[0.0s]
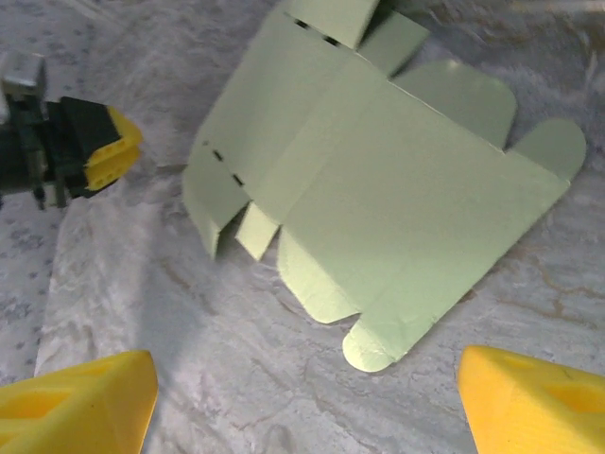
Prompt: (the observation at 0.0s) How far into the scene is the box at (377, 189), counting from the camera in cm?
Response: 27.7

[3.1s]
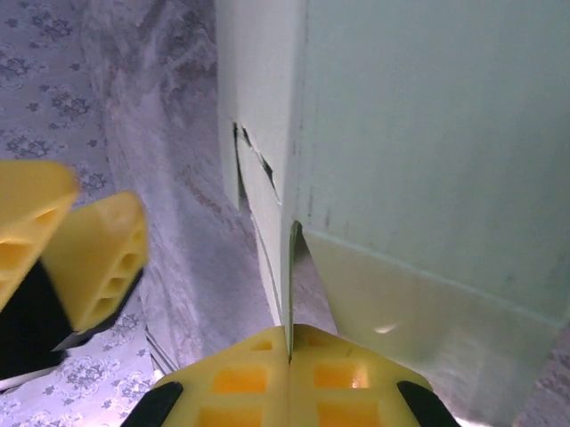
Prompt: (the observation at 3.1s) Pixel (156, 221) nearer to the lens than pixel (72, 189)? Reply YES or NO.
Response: NO

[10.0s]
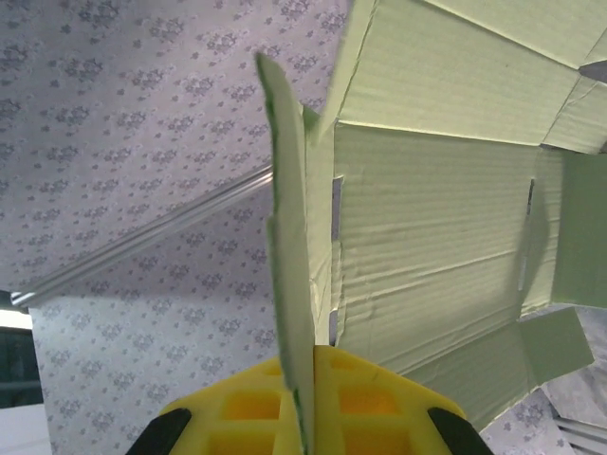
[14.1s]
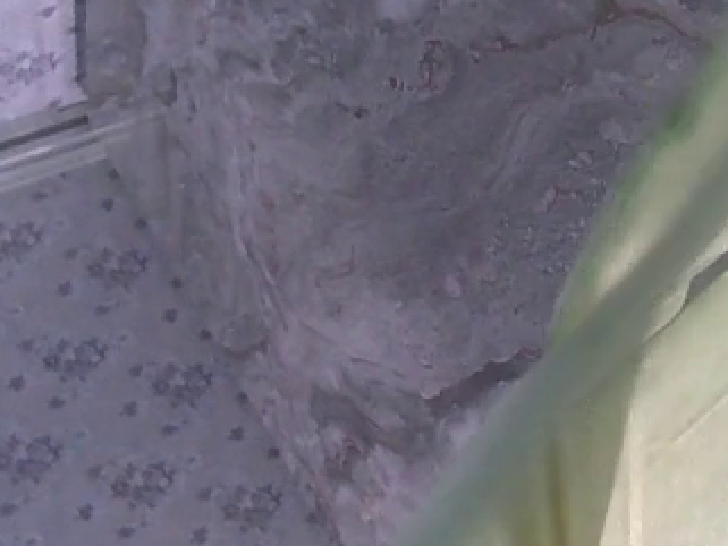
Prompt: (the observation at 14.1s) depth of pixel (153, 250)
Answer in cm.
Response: 78.4

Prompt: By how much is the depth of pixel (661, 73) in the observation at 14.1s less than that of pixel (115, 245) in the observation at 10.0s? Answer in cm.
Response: 66.6

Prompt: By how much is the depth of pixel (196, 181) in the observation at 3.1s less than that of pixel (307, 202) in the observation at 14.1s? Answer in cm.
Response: 22.4

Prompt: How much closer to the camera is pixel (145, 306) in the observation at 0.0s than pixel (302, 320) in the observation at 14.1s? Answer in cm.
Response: 9.7

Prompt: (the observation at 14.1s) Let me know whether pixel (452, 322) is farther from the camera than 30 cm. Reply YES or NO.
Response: YES

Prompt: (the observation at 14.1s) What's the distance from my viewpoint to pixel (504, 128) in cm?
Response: 29.8

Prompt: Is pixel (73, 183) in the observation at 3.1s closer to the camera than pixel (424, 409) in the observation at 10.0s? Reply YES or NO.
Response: NO

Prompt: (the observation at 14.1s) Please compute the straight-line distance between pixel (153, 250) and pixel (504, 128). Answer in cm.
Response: 53.7

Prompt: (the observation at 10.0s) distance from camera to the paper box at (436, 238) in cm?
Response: 22.7

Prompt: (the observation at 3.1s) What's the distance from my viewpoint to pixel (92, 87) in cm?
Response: 49.3

